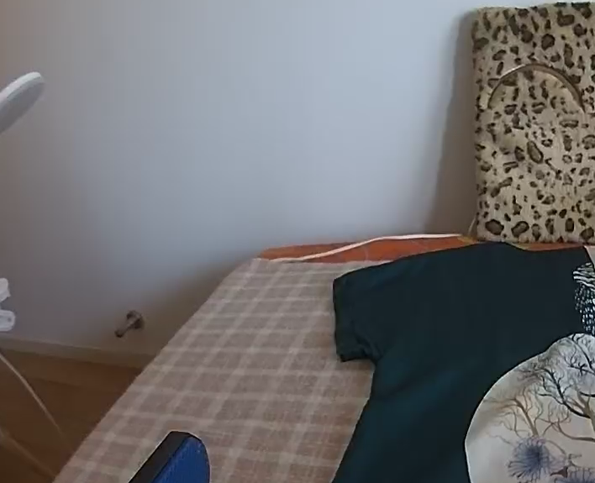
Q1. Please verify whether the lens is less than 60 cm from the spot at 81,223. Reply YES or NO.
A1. NO.

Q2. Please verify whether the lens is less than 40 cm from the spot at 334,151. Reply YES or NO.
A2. NO.

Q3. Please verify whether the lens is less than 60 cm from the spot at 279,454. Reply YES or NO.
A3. YES.

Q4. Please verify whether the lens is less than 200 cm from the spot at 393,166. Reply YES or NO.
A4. YES.

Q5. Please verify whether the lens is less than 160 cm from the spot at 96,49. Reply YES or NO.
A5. YES.

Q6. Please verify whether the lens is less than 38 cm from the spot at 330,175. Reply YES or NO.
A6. NO.

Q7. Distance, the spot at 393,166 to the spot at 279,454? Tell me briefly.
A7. Measured point to point, the spot at 393,166 and the spot at 279,454 are 54.9 cm apart.

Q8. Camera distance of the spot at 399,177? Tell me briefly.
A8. Seen from the camera, the spot at 399,177 lies at a depth of 82.7 cm.

